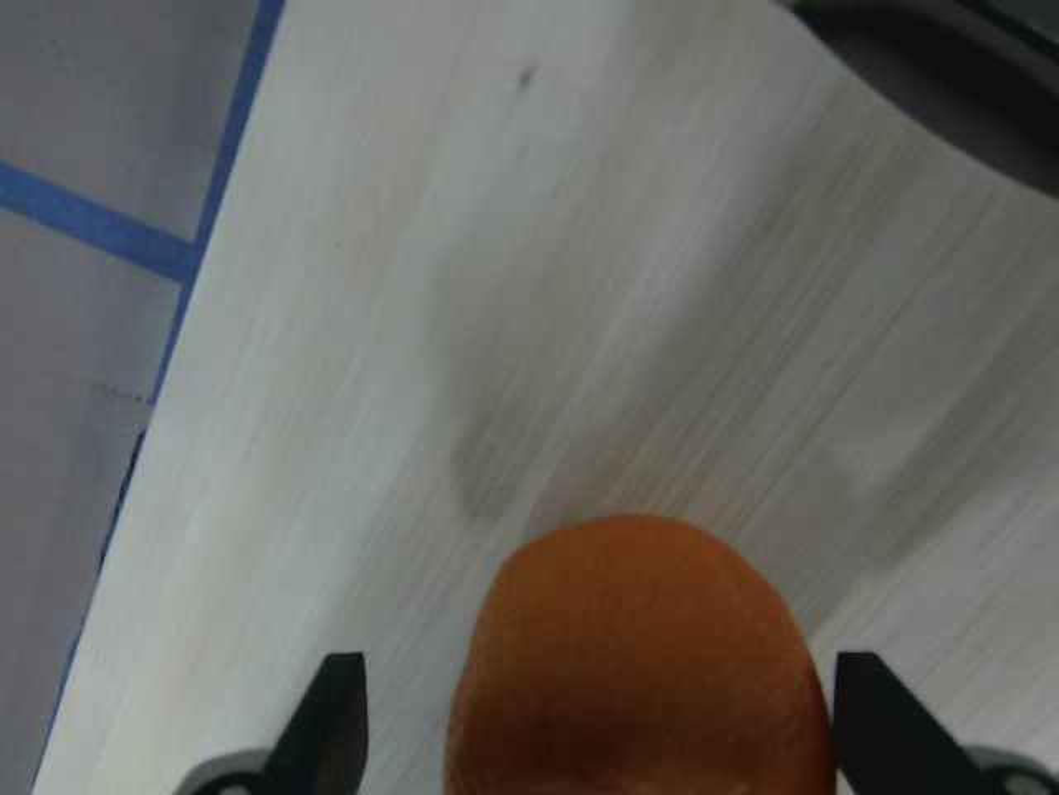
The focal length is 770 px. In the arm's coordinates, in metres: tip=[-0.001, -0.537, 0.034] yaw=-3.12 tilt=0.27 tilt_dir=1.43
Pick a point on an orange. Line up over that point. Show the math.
Orange: at (637, 663)
Where the gripper would land: (590, 602)
Error right in the image ≈ 0.006 m
Error up in the image ≈ 0.027 m, ignoring height (the point only appears below the landing spot because of the viewpoint)
Image right, in the arm's axes = (cos(yaw), sin(yaw)) = (cos(-3.12), sin(-3.12)) = (-1.000, -0.022)
Image up, in the arm's axes = (-sin(yaw), cos(yaw)) = (0.022, -1.000)
Move = error right × image right + error up × image up = 0.006 × (-1.000, -0.022) + 0.027 × (0.022, -1.000) = (-0.005, -0.027) m
New position = tip + move = (-0.001, -0.537) + (-0.005, -0.027) = (-0.006, -0.564) m
Length of the move = √((-0.005)² + (-0.027)²) = 0.027 m
Lined up before the move (within 0.02 m)? 0.027 ≥ 0.02, so no
